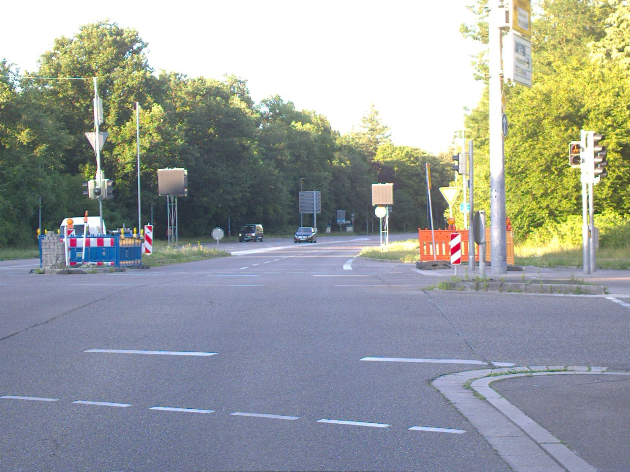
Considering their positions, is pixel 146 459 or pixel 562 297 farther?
pixel 562 297

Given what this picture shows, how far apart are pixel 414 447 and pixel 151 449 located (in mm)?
1677

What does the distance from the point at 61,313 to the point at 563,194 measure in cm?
4281

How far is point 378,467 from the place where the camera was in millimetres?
8007

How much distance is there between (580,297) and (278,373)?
10247 millimetres

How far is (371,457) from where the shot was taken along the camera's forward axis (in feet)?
27.6

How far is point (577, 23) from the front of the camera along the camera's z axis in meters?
78.0

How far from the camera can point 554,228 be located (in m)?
59.0

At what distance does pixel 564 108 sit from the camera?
60529 millimetres

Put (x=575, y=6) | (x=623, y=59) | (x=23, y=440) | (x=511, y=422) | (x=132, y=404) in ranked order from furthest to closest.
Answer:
(x=575, y=6) > (x=623, y=59) > (x=132, y=404) > (x=511, y=422) > (x=23, y=440)

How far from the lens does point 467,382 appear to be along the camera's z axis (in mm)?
11926

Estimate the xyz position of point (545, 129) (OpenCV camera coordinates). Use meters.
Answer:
(10.52, -4.82, 61.94)

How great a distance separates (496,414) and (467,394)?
115cm

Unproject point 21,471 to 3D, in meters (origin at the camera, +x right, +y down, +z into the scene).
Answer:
(-1.71, 1.36, 7.84)

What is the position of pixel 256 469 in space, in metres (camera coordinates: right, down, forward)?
(-0.35, 1.37, 7.96)

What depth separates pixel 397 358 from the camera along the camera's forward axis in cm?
1345

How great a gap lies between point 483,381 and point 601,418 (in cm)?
216

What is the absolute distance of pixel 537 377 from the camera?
12.1m

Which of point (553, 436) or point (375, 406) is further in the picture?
point (375, 406)

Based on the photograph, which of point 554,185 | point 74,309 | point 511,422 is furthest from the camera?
point 554,185

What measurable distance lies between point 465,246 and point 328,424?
24318 millimetres

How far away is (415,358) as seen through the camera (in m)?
13.4

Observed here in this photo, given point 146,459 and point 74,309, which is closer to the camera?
point 146,459
